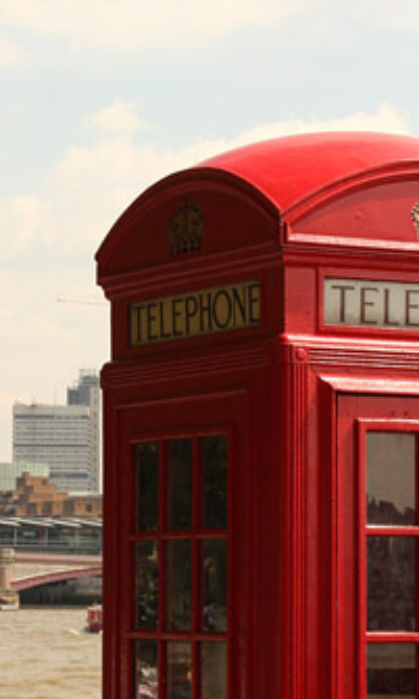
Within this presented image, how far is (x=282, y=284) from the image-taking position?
430 cm

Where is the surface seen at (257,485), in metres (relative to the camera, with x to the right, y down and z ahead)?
(0.10, 0.29, 4.27)

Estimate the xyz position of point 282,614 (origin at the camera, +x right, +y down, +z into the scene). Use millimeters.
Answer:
(154, 557, 4167)

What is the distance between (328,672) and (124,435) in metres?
0.87

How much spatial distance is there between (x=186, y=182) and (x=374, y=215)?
0.49m

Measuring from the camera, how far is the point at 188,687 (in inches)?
175

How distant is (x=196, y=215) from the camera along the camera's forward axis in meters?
4.62

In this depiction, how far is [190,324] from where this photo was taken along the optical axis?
15.1ft

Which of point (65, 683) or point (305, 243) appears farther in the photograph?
point (65, 683)

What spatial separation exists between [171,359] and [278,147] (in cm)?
56

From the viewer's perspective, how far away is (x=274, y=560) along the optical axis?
420 centimetres

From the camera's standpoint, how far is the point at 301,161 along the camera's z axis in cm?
451

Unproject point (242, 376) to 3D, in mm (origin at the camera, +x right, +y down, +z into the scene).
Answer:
(73, 59, 4342)

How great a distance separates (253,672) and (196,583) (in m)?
0.30

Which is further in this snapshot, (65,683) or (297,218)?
(65,683)

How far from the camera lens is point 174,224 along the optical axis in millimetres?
4706

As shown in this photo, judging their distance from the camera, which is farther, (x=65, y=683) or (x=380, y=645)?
(x=65, y=683)

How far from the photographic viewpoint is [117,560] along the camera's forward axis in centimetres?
469

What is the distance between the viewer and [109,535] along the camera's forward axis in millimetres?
4679

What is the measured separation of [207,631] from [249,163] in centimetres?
106

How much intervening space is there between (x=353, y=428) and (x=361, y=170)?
58cm
